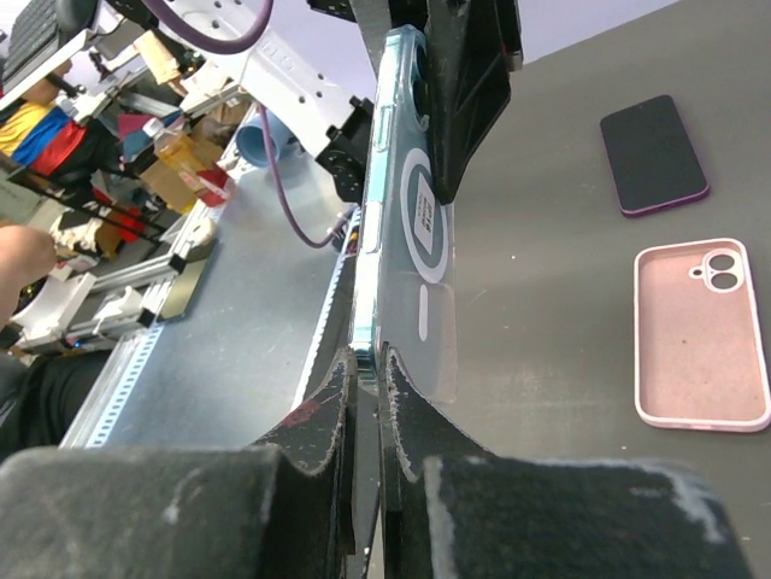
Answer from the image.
left or right from the gripper to the pink case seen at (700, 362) = right
TCP to the phone seen at (652, 156) along tool axis (inches) = 12
viewer distance to the pink case (inches) = 13
the phone seen at (652, 156) sideways correction (inches) = right by 10
